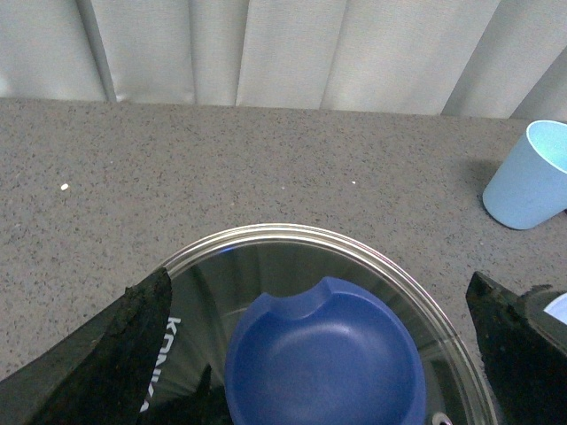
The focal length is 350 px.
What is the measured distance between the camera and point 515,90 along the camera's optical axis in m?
0.441

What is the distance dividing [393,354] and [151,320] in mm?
70

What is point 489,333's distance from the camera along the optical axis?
90 mm

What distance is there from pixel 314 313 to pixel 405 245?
8.64 inches

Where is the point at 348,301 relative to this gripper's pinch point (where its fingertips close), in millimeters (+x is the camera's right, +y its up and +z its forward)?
(11, -8, 11)

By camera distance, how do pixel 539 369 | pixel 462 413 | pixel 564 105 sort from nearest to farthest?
pixel 539 369
pixel 462 413
pixel 564 105

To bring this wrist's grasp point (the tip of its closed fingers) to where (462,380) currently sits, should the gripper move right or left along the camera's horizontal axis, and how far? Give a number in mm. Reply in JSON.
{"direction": "right", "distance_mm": 68}

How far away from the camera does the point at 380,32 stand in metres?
0.351

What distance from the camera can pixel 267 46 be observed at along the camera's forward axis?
334mm

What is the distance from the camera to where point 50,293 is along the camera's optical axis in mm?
233

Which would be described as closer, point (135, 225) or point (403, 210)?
point (135, 225)

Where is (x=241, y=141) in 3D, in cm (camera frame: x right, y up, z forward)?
(-4.2, 7.7, 35.6)

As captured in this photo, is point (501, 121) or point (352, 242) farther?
point (501, 121)

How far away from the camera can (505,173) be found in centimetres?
32.5

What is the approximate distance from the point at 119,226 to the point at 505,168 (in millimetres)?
342

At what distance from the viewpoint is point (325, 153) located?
367mm

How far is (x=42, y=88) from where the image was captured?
33.9 centimetres

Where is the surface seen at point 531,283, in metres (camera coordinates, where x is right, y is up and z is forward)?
(0.217, -0.057, 0.306)

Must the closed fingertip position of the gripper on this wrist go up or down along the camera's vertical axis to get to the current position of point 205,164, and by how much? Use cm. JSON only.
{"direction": "up", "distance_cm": 6.8}

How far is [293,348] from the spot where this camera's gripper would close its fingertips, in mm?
22

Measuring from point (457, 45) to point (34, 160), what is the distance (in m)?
0.430

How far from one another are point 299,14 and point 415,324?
11.01 inches

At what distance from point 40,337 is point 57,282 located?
0.038 metres

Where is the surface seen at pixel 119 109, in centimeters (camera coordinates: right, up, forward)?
(-16.6, 11.0, 35.5)

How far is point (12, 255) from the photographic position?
24.6cm

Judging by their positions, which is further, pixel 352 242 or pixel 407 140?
pixel 407 140

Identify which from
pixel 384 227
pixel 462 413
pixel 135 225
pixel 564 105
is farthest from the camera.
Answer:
pixel 564 105
